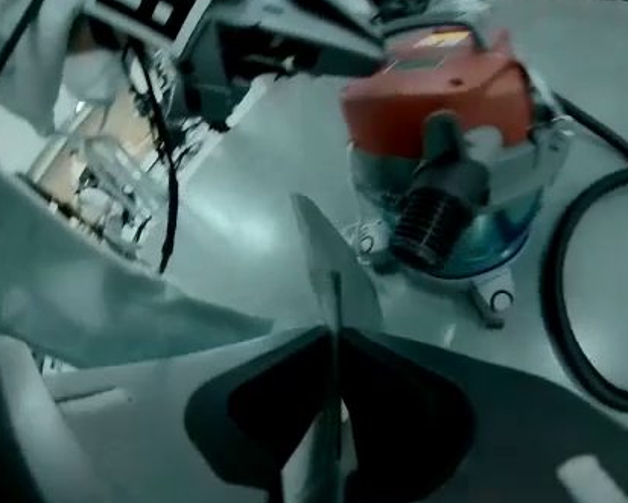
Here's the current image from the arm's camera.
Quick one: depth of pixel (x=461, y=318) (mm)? 438
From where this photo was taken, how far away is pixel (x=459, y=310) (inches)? 17.5
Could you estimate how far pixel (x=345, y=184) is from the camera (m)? 0.832
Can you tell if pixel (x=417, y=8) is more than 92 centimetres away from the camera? Yes
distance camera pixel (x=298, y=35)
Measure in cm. 10.6
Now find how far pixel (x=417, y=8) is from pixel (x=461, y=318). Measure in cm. 238.1
